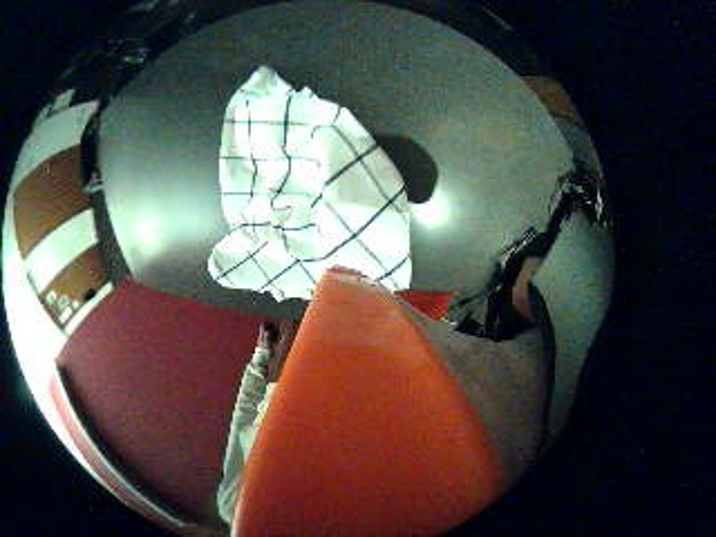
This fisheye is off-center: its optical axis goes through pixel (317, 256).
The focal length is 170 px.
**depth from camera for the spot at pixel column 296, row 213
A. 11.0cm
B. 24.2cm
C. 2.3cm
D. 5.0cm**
B

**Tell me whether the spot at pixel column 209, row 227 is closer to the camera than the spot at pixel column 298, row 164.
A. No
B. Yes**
A

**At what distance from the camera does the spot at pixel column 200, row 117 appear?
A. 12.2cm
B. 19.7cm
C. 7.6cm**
B

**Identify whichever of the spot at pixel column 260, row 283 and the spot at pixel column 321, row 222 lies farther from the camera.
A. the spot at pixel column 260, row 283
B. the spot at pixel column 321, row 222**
A

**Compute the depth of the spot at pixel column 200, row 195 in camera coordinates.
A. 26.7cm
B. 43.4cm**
A

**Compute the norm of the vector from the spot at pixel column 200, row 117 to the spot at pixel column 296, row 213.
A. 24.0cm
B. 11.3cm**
A

